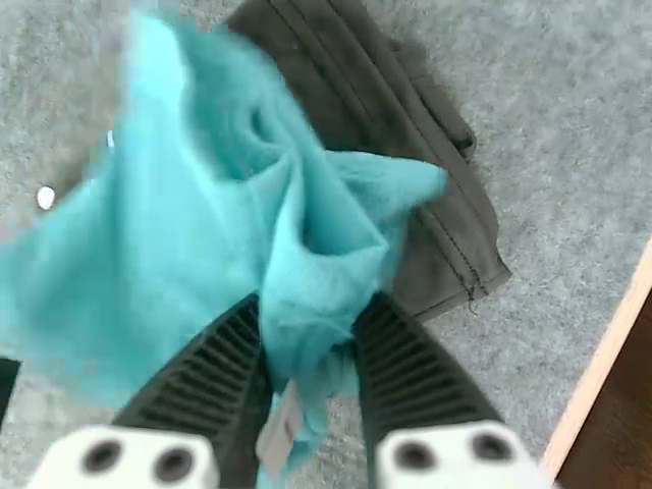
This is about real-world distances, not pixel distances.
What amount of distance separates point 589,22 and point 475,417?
0.606ft

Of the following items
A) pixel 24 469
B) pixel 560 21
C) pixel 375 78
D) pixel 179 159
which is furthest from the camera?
pixel 24 469

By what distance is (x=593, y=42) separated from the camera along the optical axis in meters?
0.194

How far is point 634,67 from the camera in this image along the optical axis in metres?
0.193

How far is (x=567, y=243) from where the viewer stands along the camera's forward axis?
20.4cm

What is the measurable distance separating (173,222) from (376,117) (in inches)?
3.31

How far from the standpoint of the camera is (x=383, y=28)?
0.204m

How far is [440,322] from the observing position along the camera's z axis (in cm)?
21.5

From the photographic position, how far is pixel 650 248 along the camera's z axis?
0.657 ft

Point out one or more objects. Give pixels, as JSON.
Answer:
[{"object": "teal shirt", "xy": [184, 225]}, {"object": "dark shirt", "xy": [408, 153]}]

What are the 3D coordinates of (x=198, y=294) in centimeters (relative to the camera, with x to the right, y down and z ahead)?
(-4.2, 2.0, 15.8)

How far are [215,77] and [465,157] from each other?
3.95 inches

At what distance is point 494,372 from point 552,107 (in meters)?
0.121

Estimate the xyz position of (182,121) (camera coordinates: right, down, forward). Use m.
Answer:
(-0.041, -0.034, 0.137)

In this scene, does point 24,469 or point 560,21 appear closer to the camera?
point 560,21

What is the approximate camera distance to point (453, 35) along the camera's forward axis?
20.1 centimetres

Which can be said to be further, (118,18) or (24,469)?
(24,469)

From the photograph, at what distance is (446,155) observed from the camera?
0.175 metres
